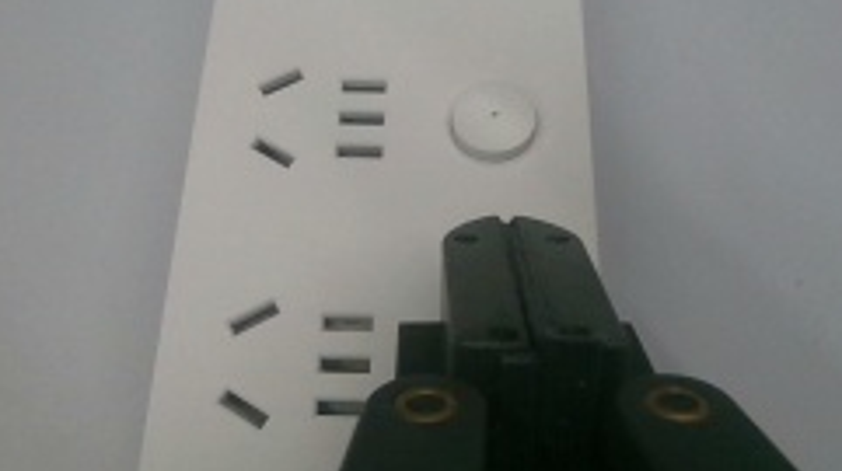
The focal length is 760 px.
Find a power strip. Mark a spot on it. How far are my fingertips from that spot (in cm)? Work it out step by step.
Where the fingertips would meet: at (485, 277), depth ≈ 11.2 cm
Power strip: at (393, 123), depth ≈ 12.8 cm
Ahead = object depth - fingertip depth = 12.8 - 11.2 = 1.6 cm
Right of the fingertips ≈ -1.4 cm
Down from the fingertips ≈ -2.5 cm
Total distance = sqrt(ahead^2 + right^2 + down^2) = sqrt(1.6^2 + (-1.4)^2 + (-2.5)^2) = 3.3 cm
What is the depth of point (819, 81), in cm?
17.0
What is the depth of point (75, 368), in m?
0.142
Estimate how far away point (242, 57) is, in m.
0.133
